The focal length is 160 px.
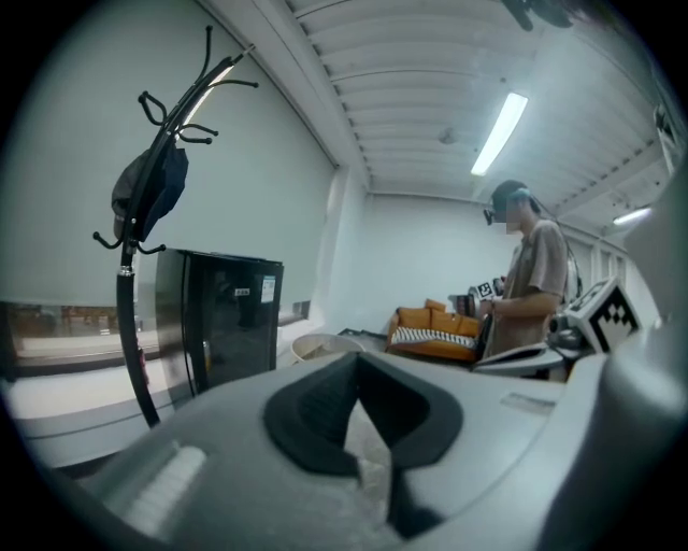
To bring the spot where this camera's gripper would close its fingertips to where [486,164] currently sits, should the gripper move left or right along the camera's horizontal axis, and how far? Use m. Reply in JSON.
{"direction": "right", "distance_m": 1.480}

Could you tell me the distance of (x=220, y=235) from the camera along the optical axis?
0.826m

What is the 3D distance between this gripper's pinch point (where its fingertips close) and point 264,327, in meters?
0.615

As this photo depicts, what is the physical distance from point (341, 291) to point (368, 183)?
1.895m

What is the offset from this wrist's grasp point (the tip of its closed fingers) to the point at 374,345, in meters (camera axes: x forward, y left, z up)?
(2.228, -0.353, -1.095)

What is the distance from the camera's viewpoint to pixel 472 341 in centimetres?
177.1

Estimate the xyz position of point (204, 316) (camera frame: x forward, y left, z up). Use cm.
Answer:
(35.3, 40.6, -12.8)

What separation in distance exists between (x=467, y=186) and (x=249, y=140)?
3075 millimetres

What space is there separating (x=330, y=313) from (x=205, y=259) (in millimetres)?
1792

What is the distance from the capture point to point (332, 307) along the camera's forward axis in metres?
2.091

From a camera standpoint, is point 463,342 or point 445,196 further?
point 445,196

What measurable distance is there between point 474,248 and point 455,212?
0.692 meters

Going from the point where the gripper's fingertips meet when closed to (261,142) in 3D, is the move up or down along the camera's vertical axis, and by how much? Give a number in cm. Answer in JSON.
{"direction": "up", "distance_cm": 100.3}

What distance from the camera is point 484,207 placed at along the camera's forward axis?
2.293 meters

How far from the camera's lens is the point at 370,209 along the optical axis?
2852mm

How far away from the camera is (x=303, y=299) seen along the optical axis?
1784 mm

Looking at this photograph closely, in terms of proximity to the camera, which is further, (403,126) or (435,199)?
(435,199)

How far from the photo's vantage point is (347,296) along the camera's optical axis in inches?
101.22

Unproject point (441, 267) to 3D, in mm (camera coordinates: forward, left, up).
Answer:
(2467, -1478, 56)

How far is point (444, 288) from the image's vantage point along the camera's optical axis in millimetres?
2429

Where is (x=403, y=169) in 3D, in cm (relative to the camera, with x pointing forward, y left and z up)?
(228.6, -83.9, 162.1)

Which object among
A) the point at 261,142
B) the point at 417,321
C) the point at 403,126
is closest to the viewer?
the point at 261,142

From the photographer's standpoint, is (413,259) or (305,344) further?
(413,259)

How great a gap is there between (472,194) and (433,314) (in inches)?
84.96

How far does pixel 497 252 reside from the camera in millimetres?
2186

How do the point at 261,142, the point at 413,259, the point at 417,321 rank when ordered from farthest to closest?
the point at 413,259, the point at 417,321, the point at 261,142

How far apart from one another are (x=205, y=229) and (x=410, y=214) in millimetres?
2784
